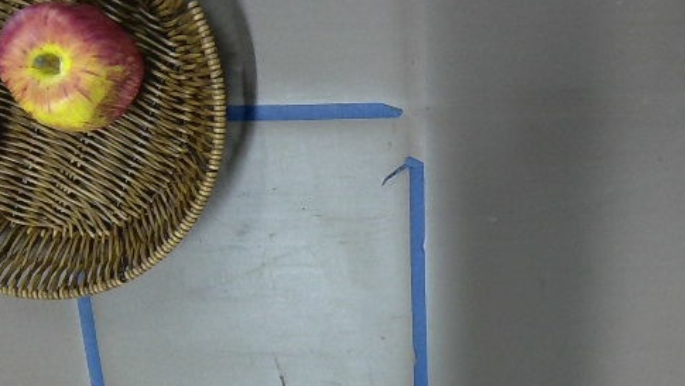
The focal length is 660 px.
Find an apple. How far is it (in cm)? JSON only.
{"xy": [71, 65], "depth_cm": 36.8}
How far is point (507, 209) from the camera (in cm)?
44.5
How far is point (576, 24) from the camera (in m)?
0.407
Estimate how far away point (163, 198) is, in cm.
43.3
